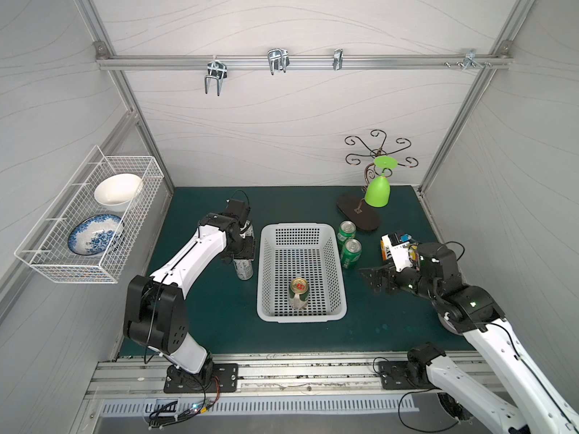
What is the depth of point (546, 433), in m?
0.39
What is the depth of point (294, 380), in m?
0.76
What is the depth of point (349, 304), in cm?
79.4
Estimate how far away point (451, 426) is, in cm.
68.3
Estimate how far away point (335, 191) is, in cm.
127.5
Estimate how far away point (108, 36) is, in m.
0.79
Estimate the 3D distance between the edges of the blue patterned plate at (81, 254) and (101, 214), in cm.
10.5
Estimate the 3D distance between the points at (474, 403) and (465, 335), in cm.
17.1
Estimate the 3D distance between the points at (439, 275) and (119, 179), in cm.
82.0
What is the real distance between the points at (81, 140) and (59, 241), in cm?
28.4
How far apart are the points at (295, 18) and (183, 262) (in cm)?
73.9
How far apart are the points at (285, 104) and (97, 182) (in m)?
0.64
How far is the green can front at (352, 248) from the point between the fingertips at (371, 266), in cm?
18.2
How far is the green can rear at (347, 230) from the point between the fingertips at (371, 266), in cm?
24.6
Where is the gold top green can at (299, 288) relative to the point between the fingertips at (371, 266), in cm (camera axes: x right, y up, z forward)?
-19.6, -8.5, 7.8
